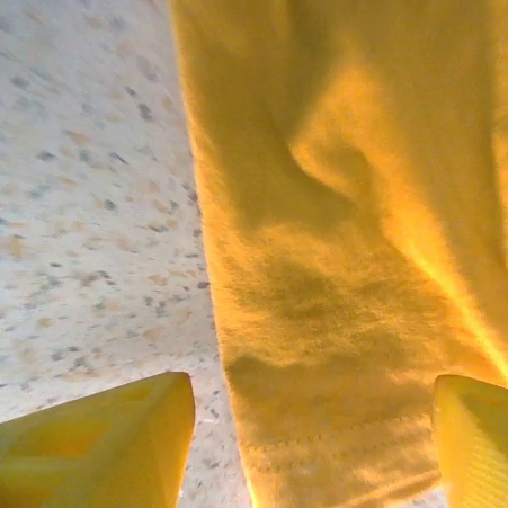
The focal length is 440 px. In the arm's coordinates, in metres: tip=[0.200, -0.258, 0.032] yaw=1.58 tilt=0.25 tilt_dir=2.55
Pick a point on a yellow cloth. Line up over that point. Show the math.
Yellow cloth: at (429, 142)
Going straight down, the gripper lands at: (301, 353)
Error right in the picture ≈ 0.028 m
Error up in the picture ≈ 0.052 m
Picture right, in the arm's axes = (cos(yaw), sin(yaw)) = (cos(1.58), sin(1.58)) = (-0.009, 1.000)
Picture up, in the arm's axes = (-sin(yaw), cos(yaw)) = (-1.000, -0.009)
Move = error right * picture right + error up * picture up = 0.028 * (-0.009, 1.000) + 0.052 * (-1.000, -0.009) = (-0.052, 0.028) m
New position = tip + move = (0.200, -0.258) + (-0.052, 0.028) = (0.148, -0.230) m
Length of the move = sqrt((-0.052)^2 + 0.028^2) = 0.059 m
Lined up before moving (within 0.02 m)? 0.059 >= 0.02, so no
